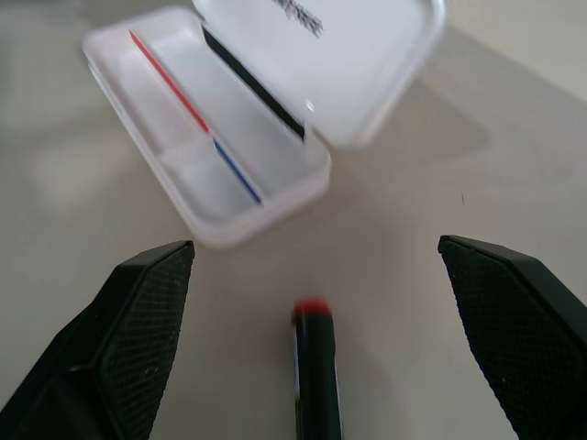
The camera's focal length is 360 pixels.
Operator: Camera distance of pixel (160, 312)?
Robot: Maybe 0.077 m.
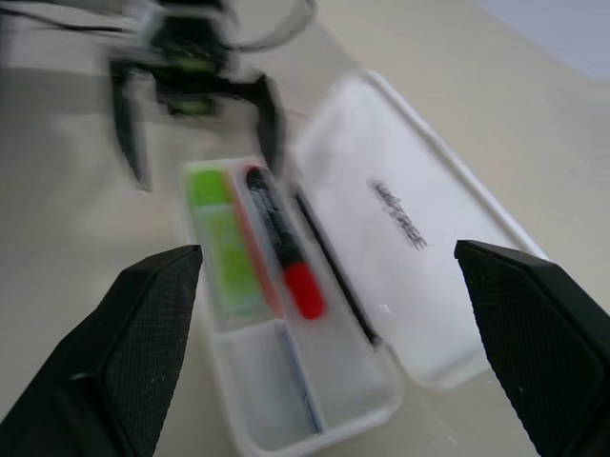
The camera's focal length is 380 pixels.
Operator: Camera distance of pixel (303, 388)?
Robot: Maybe 0.194 m.
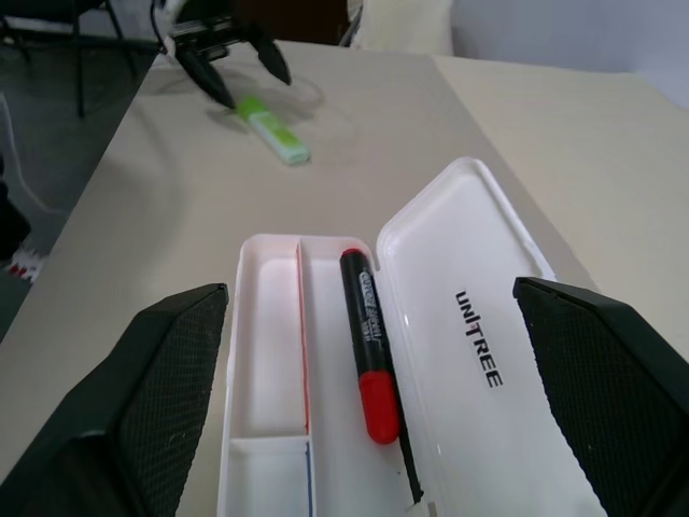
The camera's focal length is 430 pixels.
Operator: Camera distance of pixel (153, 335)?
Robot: Maybe 0.068 m.
